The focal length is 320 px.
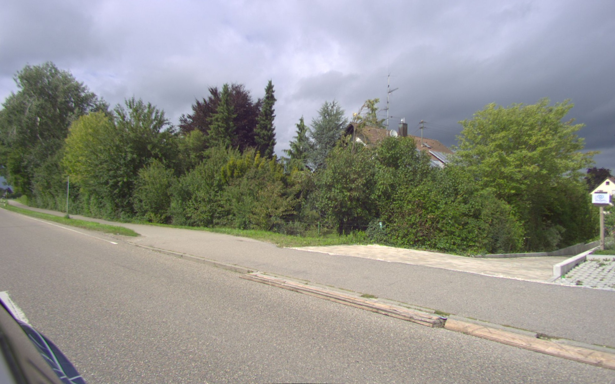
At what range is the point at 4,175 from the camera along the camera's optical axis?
61.3 meters

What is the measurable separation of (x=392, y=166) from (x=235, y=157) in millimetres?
11281

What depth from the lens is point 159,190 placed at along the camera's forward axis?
22.5 m

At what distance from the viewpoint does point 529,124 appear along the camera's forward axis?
14253 millimetres

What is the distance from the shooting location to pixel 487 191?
513 inches

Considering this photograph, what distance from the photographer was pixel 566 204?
61.8 feet

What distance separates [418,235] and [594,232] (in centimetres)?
2138

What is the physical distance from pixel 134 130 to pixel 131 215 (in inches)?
259

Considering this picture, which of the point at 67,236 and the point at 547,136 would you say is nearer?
the point at 67,236

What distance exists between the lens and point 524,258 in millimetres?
12368

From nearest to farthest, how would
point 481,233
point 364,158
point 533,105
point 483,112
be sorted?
point 364,158, point 481,233, point 533,105, point 483,112

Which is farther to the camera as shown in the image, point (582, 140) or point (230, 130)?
point (230, 130)

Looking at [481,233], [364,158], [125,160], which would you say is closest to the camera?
[364,158]

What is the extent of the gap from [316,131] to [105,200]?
2055 centimetres

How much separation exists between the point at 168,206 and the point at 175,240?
1416 cm

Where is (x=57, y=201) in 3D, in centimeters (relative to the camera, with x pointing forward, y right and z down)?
(4329, -3328, 143)

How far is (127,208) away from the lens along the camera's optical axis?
25263mm

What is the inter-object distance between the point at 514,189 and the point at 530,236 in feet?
10.6

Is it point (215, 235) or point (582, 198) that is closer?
point (215, 235)

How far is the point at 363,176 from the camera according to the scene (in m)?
12.3

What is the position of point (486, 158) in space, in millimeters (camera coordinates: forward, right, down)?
(14191, 8156, -1413)

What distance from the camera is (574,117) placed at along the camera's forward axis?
53.2 ft

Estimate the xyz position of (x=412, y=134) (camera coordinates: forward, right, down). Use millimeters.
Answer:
(12934, 4452, -2207)
